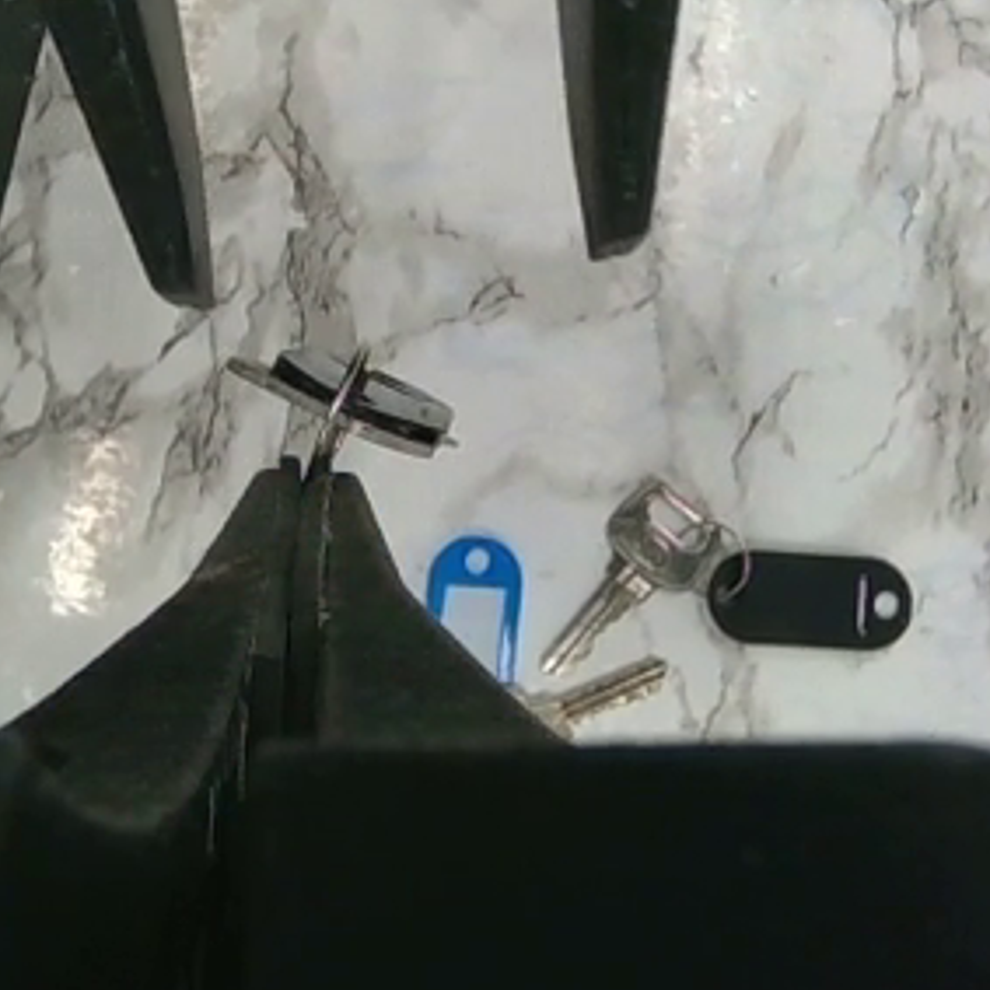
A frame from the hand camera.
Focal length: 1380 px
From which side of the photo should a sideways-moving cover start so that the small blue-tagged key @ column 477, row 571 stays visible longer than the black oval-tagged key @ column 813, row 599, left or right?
Right

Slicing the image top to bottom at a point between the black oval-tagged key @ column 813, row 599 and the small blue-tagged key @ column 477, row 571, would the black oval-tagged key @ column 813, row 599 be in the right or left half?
Right

